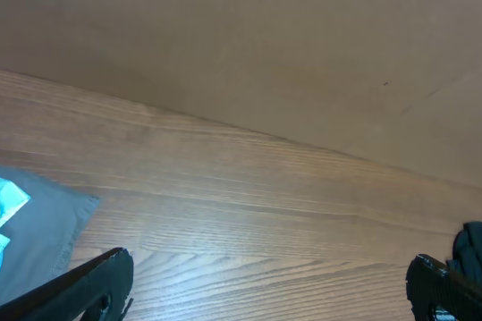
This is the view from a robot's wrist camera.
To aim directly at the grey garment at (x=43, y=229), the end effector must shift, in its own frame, down.
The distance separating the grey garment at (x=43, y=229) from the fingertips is 34 cm.
